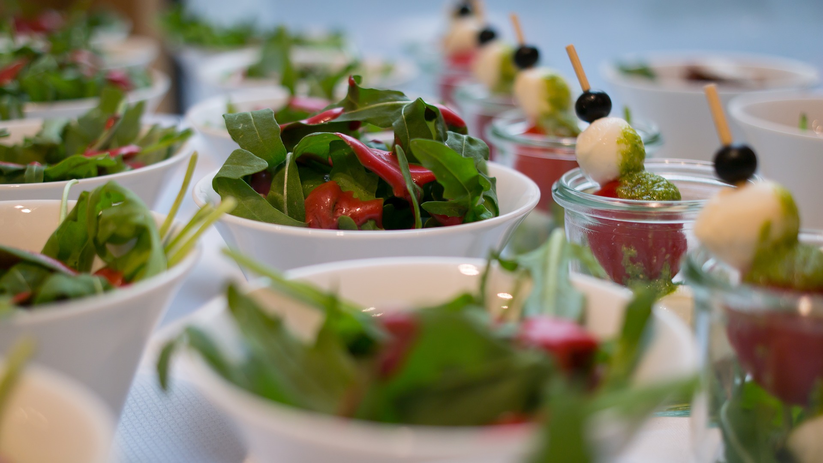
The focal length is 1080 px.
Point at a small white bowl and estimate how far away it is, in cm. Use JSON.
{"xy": [406, 439], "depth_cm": 22.3}
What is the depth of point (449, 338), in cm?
23.7
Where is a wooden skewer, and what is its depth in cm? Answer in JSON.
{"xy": [718, 115], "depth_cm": 31.2}
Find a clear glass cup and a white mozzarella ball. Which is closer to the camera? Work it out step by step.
Clear glass cup: pixel (638, 221), depth ≈ 33.6 cm
White mozzarella ball: pixel (746, 221), depth ≈ 27.6 cm
Comparison: 27.6 < 33.6
Closer to the camera: white mozzarella ball
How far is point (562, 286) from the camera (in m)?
0.285
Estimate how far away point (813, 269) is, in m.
0.271
